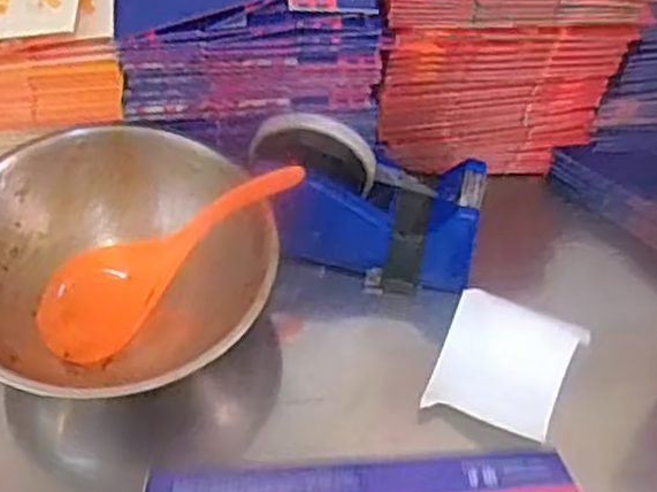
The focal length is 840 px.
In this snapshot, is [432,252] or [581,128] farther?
[581,128]

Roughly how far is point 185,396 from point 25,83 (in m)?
0.230

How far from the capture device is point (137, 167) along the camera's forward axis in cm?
56.5

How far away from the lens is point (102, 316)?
0.535 metres

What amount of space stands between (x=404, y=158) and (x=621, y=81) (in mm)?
163

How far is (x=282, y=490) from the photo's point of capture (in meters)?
0.335

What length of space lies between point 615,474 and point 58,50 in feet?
1.718

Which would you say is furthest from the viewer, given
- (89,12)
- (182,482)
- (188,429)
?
(188,429)

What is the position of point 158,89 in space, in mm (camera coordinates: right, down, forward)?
(-109, -101, 550)

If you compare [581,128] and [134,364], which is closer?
[134,364]

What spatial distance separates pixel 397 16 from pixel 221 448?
31.6 cm

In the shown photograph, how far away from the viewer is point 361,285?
1.890ft

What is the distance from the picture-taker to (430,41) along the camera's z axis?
1.772ft

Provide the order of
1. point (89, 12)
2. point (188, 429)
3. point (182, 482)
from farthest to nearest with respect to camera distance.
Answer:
point (188, 429) → point (89, 12) → point (182, 482)

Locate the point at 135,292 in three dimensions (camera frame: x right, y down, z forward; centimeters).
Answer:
(-12.1, 3.0, 53.3)

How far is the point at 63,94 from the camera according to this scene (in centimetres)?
54.0

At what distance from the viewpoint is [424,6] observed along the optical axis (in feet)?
1.703

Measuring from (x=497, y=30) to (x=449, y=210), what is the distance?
4.72 inches

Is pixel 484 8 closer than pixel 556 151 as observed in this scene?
Yes

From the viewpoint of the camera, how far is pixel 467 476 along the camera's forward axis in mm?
345

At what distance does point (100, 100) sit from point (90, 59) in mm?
32

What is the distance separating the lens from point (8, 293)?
0.554 meters

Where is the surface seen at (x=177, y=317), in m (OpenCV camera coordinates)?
(-0.098, 0.047, 0.548)
